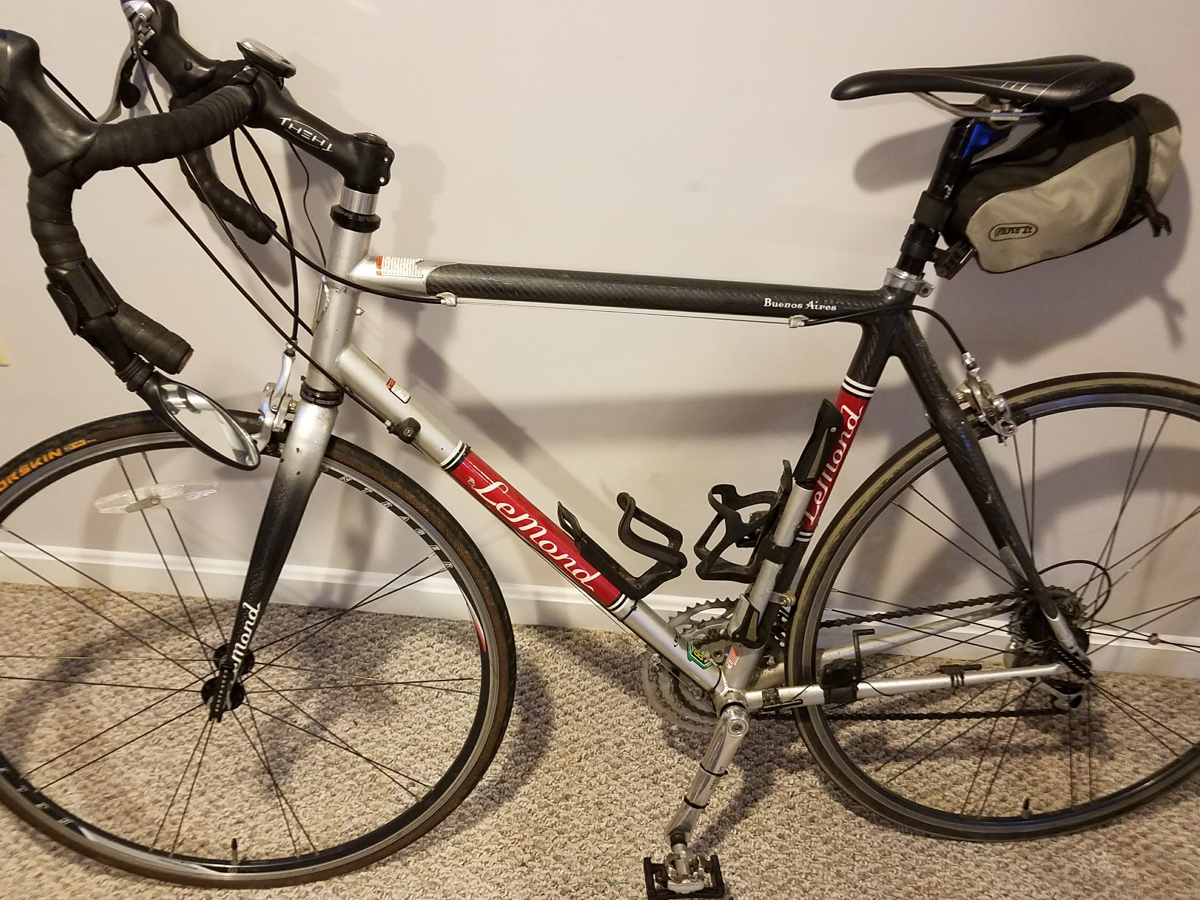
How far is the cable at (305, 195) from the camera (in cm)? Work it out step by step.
Opposite edges: (295, 145), (324, 263)
True size ≈ 11.6 cm
Apparent size = √((324 − 295)² + (263 − 145)²) = 122 px
Focal length ≈ 1080 px
Depth = focal length × true size / apparent size = 1080 × 11.6 / 122 = 102.7 cm
